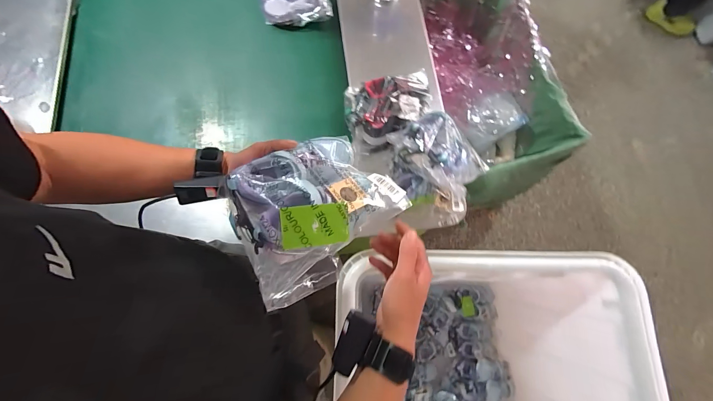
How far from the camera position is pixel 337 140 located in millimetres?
434

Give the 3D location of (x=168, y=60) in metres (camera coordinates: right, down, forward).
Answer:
(-0.656, -0.488, 1.045)

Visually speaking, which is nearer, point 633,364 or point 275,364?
point 275,364

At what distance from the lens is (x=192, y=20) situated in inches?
41.28

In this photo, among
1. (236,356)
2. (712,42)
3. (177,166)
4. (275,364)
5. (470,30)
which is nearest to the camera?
(236,356)

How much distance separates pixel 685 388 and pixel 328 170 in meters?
1.95

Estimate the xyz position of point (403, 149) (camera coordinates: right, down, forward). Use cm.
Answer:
(10.5, -11.3, 66.4)

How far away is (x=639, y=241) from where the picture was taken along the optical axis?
1452 millimetres

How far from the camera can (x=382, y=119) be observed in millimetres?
704

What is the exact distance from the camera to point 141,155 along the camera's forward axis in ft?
1.36

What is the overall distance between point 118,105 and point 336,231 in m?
0.99

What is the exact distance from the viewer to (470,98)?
3.817 feet

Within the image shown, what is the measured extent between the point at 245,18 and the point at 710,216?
2355mm

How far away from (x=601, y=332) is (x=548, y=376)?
27.1 cm

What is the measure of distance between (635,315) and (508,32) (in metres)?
1.00

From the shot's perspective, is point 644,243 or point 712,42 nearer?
point 644,243

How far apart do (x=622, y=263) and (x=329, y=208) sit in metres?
0.84

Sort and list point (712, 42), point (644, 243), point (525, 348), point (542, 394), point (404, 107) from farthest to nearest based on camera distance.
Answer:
point (712, 42), point (644, 243), point (525, 348), point (542, 394), point (404, 107)

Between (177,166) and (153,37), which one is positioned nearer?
(177,166)

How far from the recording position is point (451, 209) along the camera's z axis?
0.72 metres

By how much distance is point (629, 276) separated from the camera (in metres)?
0.76

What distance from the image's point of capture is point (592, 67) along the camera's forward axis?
1.80 metres

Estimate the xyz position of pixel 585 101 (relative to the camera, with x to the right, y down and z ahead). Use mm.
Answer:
(1312, -568, 1712)
